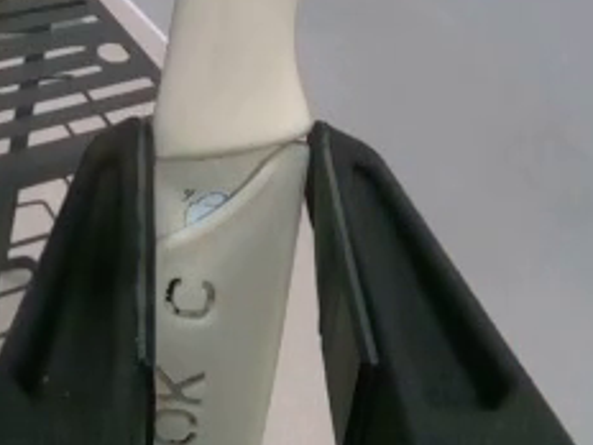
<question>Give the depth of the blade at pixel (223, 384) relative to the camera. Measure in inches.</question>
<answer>4.8</answer>
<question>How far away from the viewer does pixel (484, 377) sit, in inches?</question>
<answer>3.4</answer>
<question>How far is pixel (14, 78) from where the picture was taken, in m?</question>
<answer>0.387</answer>
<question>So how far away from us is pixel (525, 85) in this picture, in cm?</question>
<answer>62.7</answer>
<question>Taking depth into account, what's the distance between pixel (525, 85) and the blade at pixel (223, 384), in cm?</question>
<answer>54.6</answer>
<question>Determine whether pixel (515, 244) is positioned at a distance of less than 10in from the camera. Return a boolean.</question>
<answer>False</answer>
